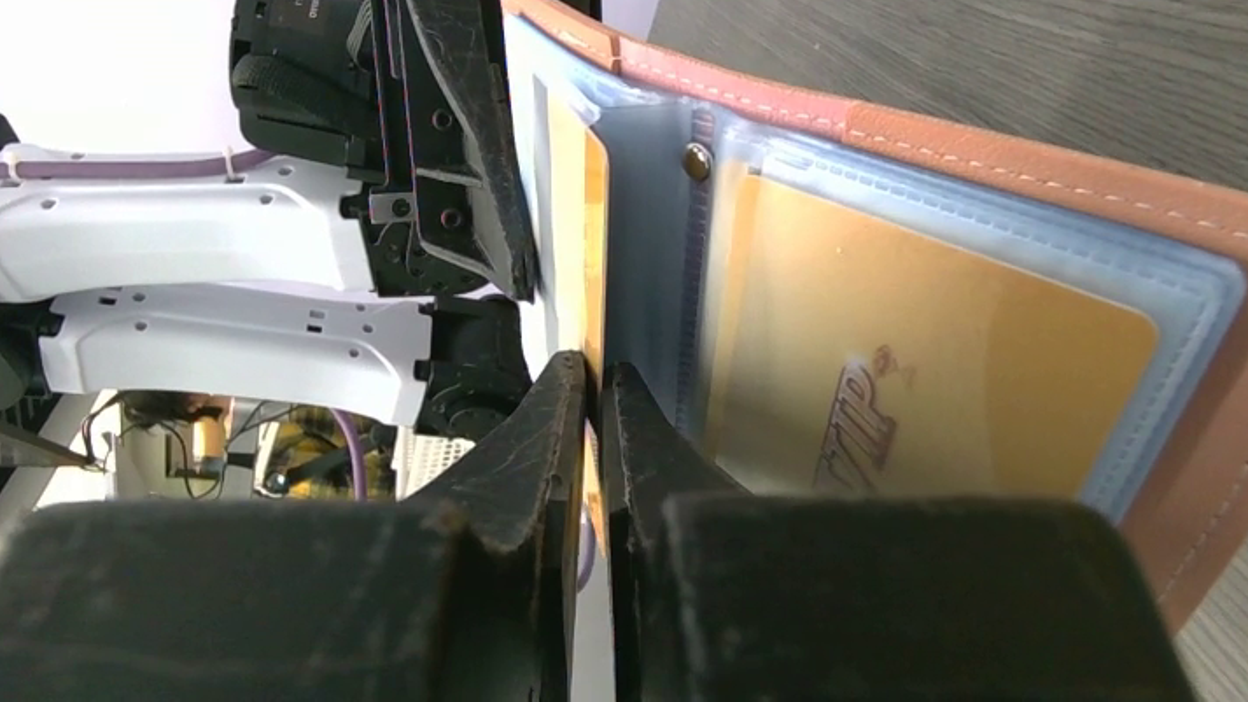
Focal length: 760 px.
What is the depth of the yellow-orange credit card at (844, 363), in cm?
10.9
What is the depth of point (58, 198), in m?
0.334
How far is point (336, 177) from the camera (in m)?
0.348
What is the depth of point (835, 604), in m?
0.032
